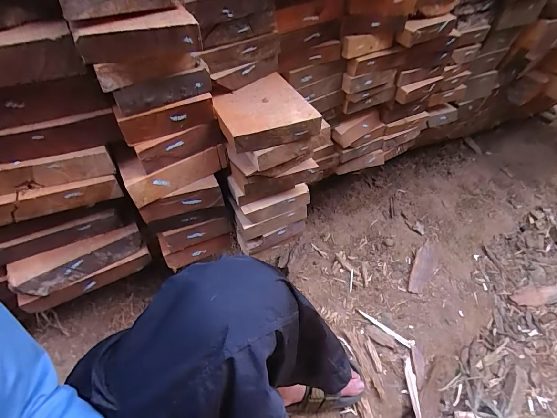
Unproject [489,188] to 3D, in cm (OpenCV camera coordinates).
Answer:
(69.6, -6.9, 105.5)

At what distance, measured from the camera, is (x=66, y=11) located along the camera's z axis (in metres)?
0.303

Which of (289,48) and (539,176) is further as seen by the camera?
(539,176)

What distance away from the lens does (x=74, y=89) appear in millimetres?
369

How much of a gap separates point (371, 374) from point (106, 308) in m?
0.598

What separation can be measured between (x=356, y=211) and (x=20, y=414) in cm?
82.0

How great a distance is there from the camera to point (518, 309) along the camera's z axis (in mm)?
832

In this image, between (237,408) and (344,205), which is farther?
(344,205)

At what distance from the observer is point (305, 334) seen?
1.297 feet

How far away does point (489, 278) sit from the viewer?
88.9cm

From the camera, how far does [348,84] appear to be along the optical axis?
0.579 meters

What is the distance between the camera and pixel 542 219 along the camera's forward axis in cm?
102.5

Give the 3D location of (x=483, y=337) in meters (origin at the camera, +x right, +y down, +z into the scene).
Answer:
(0.508, 0.317, 0.788)

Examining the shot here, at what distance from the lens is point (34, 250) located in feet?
1.607

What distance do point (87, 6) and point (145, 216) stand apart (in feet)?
0.893

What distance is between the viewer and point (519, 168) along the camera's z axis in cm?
109.7

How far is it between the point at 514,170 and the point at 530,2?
592mm

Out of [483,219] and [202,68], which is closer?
[202,68]

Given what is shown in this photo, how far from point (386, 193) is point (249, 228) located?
1.973 ft

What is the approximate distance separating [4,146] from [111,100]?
0.434 ft

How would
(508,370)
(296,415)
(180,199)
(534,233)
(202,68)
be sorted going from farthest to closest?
(534,233)
(508,370)
(296,415)
(180,199)
(202,68)

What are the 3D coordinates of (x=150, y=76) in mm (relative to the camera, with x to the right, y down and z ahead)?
(-149, -155, 373)

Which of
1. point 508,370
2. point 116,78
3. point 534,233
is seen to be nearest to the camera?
point 116,78
